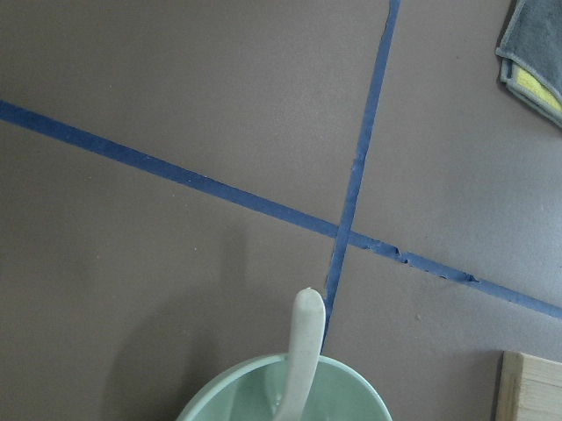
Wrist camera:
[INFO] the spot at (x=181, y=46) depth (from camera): 0.259 m
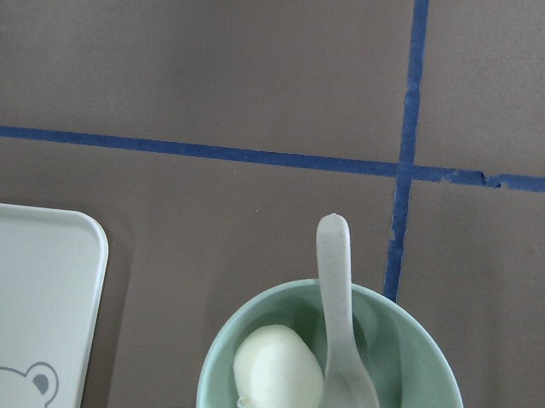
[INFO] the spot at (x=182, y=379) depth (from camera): 0.278 m
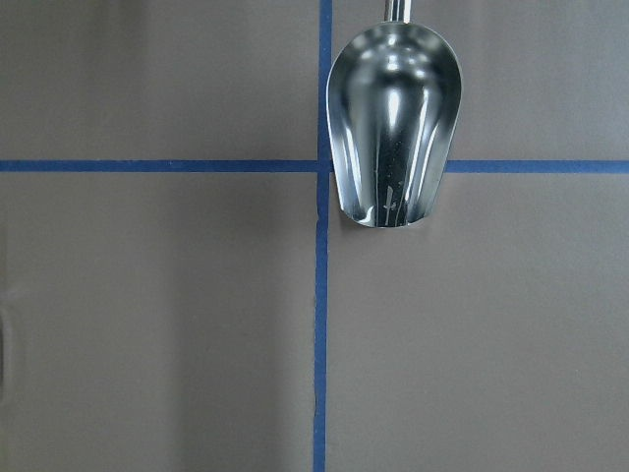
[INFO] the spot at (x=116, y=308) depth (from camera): 0.378 m
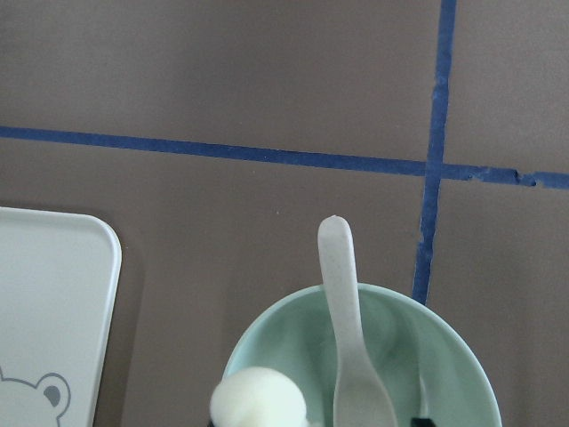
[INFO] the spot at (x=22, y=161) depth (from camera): 0.347 m
